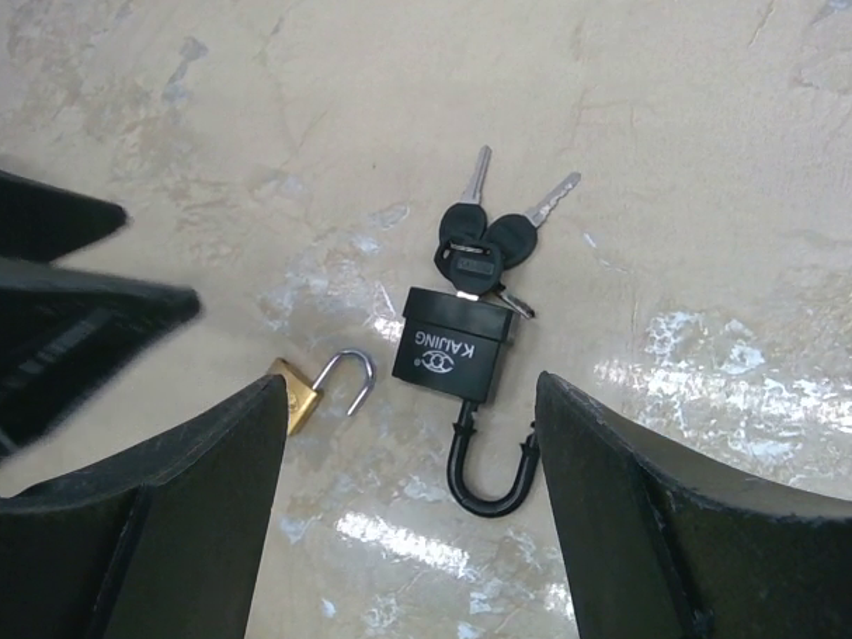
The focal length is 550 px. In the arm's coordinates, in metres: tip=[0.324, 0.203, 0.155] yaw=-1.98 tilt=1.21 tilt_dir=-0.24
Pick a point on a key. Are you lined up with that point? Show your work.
Key: at (513, 231)
Going straight down, the gripper lands at: (529, 431)
Error right in the picture ≈ 0.001 m
Error up in the picture ≈ 0.101 m
Picture right, in the arm's axes = (cos(yaw), sin(yaw)) = (cos(-1.98), sin(-1.98)) = (-0.398, -0.917)
Picture up, in the arm's axes = (-sin(yaw), cos(yaw)) = (0.917, -0.398)
Move = error right · picture right + error up · picture up = 0.001 · (-0.398, -0.917) + 0.101 · (0.917, -0.398) = (0.092, -0.041) m
New position = tip + move = (0.324, 0.203) + (0.092, -0.041) = (0.416, 0.162) m
Distance to move = √(0.092² + (-0.041)²) = 0.101 m
Lined up (within 0.02 m)? 0.101 ≥ 0.02, so no
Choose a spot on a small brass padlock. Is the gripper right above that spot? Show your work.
Small brass padlock: at (305, 396)
Going straight down, the gripper lands at: (529, 431)
Error right in the picture ≈ -0.125 m
Error up in the picture ≈ 0.023 m
Picture right, in the arm's axes = (cos(yaw), sin(yaw)) = (cos(-1.98), sin(-1.98)) = (-0.398, -0.917)
Picture up, in the arm's axes = (-sin(yaw), cos(yaw)) = (0.917, -0.398)
Move = error right · picture right + error up · picture up = -0.125 · (-0.398, -0.917) + 0.023 · (0.917, -0.398) = (0.071, 0.105) m
New position = tip + move = (0.324, 0.203) + (0.071, 0.105) = (0.395, 0.308) m
Distance to move = √(0.071² + 0.105²) = 0.127 m
Lined up (within 0.02 m)? 0.127 ≥ 0.02, so no
